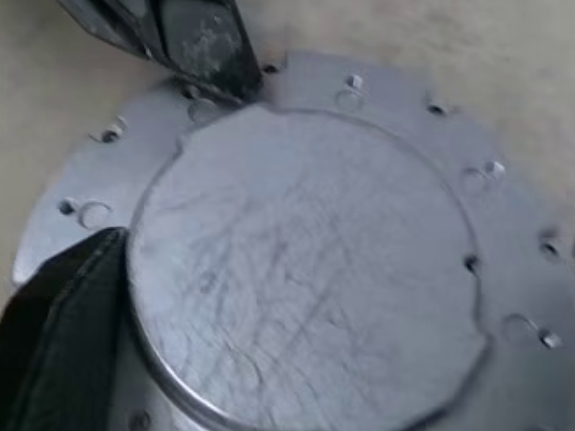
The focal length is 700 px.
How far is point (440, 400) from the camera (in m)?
0.093
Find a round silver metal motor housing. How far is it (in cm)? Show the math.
Location: (352, 338)
Opposite edges: (115, 391), (561, 243)
Span in the image = √((561 - 115)² + (391 - 243)²) = 470 px
True span ≈ 7.0 cm
Distance from the camera = focal length · true span / span in the image = 700 · 7.0 / 470 = 10.4 cm
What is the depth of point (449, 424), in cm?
9.2
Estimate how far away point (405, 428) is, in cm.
9.1
